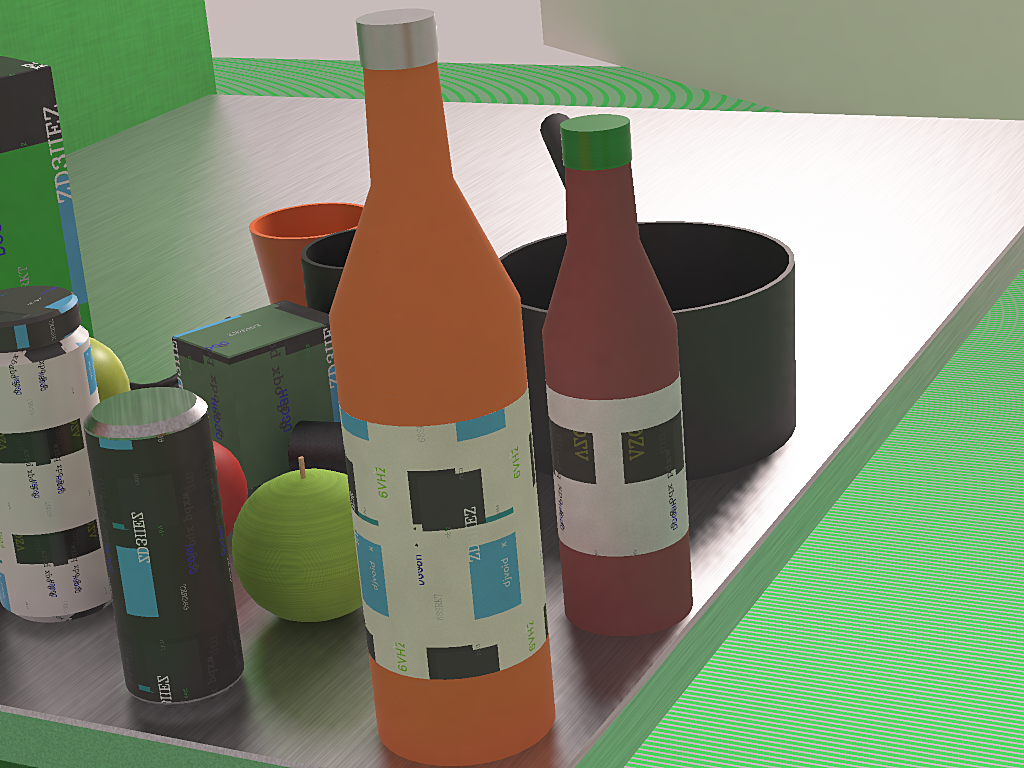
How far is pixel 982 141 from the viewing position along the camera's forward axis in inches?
67.67

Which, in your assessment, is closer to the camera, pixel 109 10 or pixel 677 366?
pixel 677 366

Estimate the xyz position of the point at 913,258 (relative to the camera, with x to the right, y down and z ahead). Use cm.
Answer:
(27.2, -8.5, 145.0)

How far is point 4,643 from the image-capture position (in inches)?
39.91

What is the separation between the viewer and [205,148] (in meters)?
1.914

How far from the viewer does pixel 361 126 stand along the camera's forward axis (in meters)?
1.944

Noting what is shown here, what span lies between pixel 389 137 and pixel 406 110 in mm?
12

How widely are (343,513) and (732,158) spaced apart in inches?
32.79

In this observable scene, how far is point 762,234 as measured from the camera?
1207mm

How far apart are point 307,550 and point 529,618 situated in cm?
14.3

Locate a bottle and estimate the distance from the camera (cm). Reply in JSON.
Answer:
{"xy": [614, 402], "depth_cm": 92.9}

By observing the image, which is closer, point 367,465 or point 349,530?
point 367,465

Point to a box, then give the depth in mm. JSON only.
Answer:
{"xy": [261, 381], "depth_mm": 1154}

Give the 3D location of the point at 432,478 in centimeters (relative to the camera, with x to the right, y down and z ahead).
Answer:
(-3.1, 3.7, 82.9)

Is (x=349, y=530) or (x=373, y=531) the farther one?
(x=349, y=530)

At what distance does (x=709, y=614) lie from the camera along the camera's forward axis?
99.5 cm

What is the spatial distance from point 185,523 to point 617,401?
193 mm

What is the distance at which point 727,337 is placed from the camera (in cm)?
110.7

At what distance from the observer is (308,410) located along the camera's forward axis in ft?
3.870
